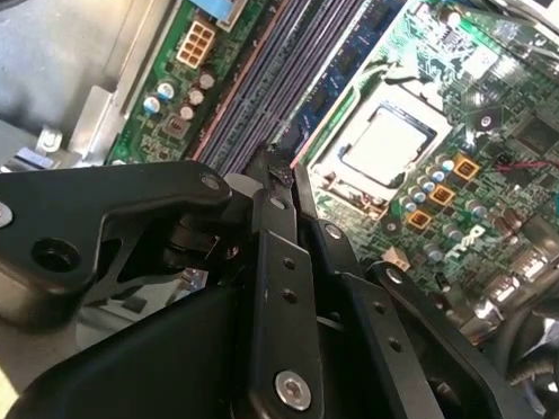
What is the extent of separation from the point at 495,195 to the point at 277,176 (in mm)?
162

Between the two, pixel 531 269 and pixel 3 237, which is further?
pixel 531 269

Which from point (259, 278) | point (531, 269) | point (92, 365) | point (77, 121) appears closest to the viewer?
point (92, 365)

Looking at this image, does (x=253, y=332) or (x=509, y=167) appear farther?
(x=509, y=167)

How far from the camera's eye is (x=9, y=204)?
0.234 ft

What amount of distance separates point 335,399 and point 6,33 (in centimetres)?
22.8

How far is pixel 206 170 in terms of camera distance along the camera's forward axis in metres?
0.118

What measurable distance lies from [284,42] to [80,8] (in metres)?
0.099

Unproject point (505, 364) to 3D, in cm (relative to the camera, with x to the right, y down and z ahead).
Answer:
(11.2, 7.7, 22.5)

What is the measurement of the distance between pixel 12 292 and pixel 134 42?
0.176 m

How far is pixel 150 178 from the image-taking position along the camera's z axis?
0.328 feet

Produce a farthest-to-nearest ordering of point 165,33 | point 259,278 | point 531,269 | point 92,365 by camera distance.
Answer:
point 531,269 > point 165,33 > point 259,278 > point 92,365

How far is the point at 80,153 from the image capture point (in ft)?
0.754

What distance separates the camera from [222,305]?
0.273 feet

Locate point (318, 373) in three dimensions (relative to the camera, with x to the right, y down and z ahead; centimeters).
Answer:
(0.6, 2.5, 7.0)

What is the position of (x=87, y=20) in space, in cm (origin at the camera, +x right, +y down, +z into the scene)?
(-9.2, -9.1, 20.7)

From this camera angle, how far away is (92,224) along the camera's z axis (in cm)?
7.7

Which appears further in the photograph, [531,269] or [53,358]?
[531,269]

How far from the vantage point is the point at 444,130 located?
0.733 feet

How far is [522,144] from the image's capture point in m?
0.236

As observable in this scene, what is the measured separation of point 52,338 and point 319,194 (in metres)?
0.189

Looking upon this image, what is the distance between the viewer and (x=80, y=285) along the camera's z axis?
0.067 m

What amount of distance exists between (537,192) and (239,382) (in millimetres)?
242
